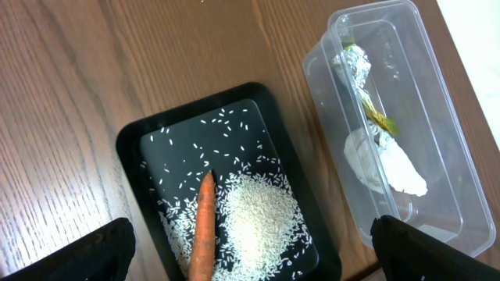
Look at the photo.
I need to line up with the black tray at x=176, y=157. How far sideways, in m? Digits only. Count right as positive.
-0.091
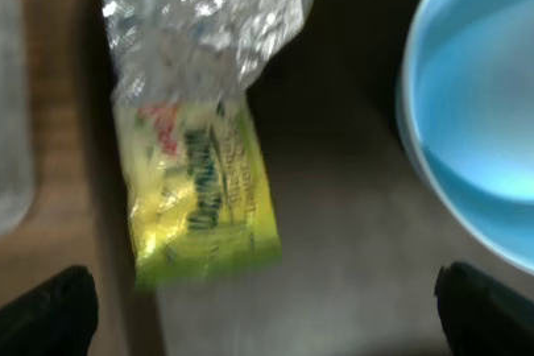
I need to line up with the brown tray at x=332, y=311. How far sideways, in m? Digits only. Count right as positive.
0.029
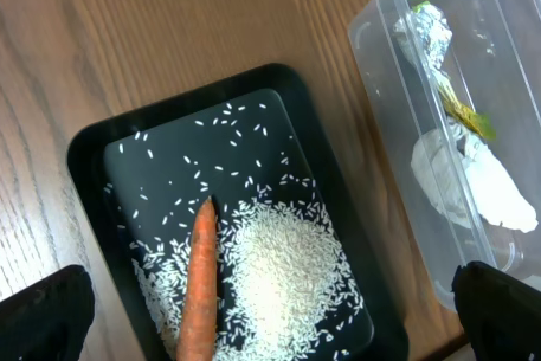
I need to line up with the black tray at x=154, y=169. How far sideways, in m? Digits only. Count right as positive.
-0.093
